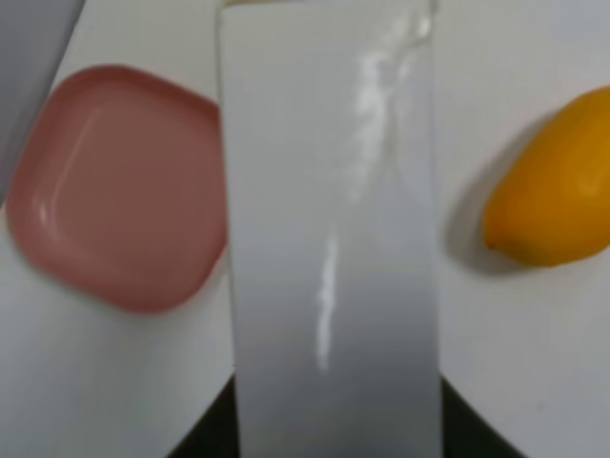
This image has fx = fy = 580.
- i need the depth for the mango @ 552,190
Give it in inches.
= 10.7
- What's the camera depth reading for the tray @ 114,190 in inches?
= 13.6
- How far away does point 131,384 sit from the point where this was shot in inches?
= 13.0
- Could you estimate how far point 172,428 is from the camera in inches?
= 12.8
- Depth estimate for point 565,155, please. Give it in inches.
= 10.8
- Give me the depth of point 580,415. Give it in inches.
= 12.5
